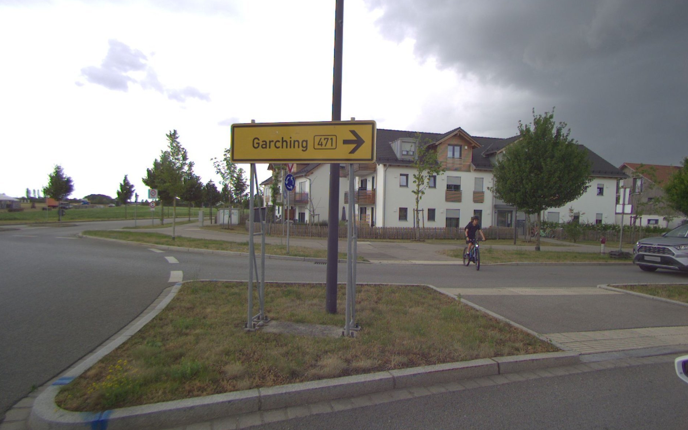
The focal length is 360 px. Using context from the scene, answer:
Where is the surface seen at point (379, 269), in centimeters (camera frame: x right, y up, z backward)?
(95, -141, -969)

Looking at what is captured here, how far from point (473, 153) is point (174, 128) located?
26.8 meters

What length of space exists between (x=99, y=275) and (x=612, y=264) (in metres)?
15.3

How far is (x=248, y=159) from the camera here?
13.9 ft

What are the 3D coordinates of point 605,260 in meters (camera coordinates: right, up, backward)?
(9.81, -1.64, -13.43)

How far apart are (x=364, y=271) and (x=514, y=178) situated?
12227 millimetres

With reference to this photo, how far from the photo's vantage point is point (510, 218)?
3442 cm

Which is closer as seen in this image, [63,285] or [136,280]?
[63,285]

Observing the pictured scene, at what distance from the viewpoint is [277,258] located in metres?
11.1

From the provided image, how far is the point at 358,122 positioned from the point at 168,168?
16.6 metres

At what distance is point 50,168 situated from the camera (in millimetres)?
38372

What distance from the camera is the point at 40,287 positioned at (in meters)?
6.12

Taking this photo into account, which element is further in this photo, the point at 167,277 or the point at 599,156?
the point at 599,156

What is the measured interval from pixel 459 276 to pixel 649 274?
609 centimetres

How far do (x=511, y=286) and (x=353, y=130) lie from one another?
5588mm

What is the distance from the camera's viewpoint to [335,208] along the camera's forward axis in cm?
4371

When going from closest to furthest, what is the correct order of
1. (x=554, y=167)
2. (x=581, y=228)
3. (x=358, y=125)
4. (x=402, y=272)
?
(x=358, y=125) → (x=402, y=272) → (x=554, y=167) → (x=581, y=228)

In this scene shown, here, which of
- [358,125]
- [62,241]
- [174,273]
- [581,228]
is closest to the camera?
[358,125]

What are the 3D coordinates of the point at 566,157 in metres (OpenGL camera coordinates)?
(10.48, 2.58, -16.88)

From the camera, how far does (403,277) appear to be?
27.8 ft

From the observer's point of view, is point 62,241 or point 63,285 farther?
point 62,241

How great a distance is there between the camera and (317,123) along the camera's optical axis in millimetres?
4069

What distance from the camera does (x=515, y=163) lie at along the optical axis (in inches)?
704
